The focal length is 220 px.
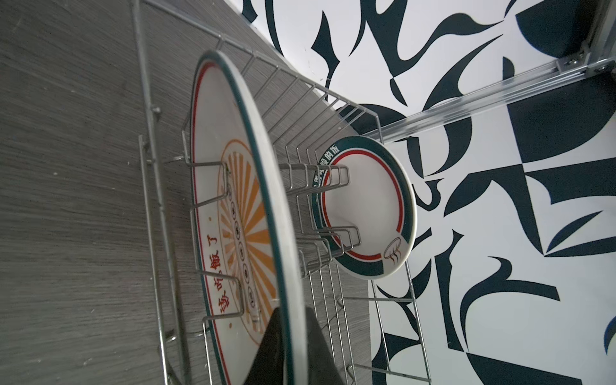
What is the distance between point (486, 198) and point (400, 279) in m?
0.239

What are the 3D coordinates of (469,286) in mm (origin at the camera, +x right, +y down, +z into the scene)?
(344, 167, 422)

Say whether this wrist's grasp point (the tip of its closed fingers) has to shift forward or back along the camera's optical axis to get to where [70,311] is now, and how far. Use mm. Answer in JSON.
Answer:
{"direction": "forward", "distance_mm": 56}

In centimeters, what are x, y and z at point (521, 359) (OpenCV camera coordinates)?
(37.7, 25.4, 35.6)

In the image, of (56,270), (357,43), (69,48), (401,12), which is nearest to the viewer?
(56,270)

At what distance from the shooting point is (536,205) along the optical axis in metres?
0.388

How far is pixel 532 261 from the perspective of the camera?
37.5 cm

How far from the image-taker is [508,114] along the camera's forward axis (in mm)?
447

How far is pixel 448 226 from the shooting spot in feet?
1.536

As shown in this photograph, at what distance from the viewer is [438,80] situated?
454mm

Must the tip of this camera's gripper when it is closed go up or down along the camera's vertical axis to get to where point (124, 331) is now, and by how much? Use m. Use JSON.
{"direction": "down", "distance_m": 0.050}

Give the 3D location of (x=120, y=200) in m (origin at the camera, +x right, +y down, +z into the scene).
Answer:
(-0.145, 0.004, 0.180)

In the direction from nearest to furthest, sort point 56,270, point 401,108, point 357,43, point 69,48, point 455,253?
1. point 56,270
2. point 69,48
3. point 357,43
4. point 455,253
5. point 401,108

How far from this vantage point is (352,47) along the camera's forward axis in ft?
1.308

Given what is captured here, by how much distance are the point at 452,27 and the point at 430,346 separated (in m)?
0.556

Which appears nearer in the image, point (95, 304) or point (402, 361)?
point (95, 304)

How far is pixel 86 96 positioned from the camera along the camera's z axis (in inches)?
6.88

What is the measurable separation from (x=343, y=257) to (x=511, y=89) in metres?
0.476

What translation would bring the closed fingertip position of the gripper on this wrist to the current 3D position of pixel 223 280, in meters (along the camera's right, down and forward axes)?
(-0.053, 0.011, 0.071)

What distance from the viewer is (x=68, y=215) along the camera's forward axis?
0.514ft

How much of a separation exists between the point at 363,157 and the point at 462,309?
0.375 metres

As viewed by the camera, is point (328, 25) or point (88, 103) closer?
point (88, 103)

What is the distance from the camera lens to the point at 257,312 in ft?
0.418

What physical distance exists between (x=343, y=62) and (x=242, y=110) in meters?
0.442

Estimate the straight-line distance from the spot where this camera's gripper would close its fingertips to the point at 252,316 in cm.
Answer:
5.0

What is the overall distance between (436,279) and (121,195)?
554mm

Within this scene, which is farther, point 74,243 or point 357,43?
point 357,43
